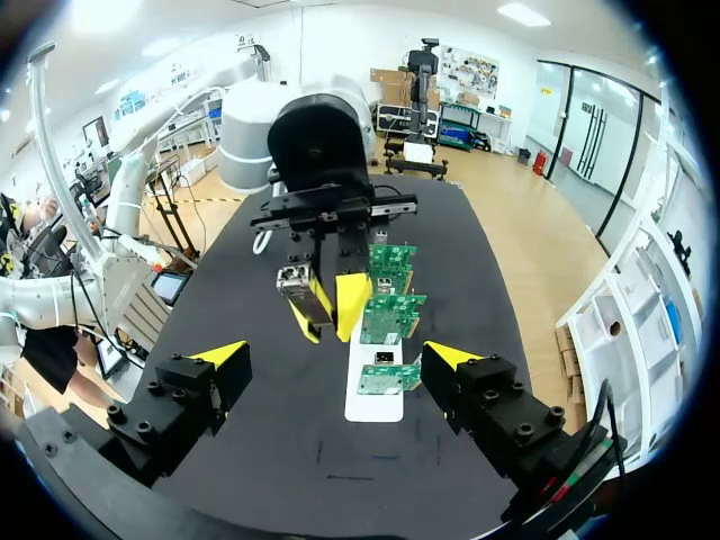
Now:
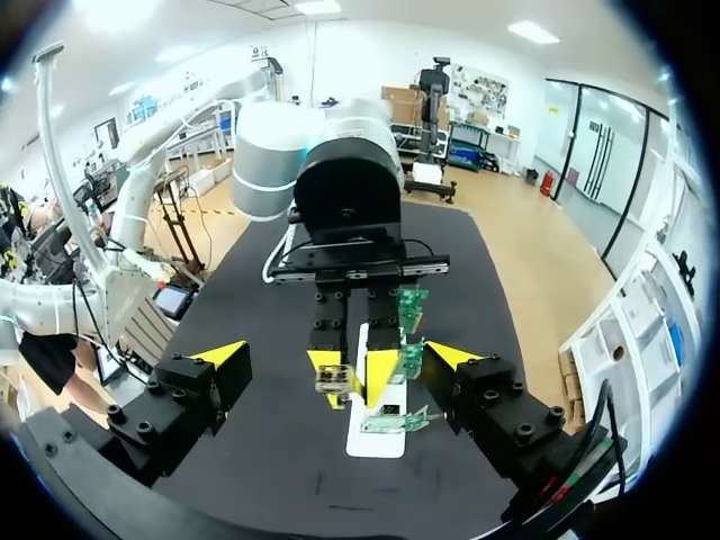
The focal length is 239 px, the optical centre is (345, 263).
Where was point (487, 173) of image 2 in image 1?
[479, 153]
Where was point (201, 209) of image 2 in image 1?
[194, 198]
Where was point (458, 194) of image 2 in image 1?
[449, 172]
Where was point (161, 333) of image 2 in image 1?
[159, 318]
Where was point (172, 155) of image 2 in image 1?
[163, 148]
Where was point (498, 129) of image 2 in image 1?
[490, 109]
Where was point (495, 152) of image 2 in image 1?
[487, 132]
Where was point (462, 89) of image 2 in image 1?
[452, 70]
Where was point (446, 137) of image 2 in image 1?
[436, 117]
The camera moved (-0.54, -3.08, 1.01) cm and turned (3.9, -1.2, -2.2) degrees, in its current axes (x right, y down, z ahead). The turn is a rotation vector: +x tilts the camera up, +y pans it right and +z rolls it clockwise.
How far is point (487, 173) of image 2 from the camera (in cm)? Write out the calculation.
In image 1: (479, 153)
Lens distortion: too large to triangulate
Depth by eye ≈ 319.5 cm
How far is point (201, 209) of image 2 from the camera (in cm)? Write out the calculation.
In image 1: (194, 198)
Lens distortion: too large to triangulate
Depth by eye ≈ 232.5 cm
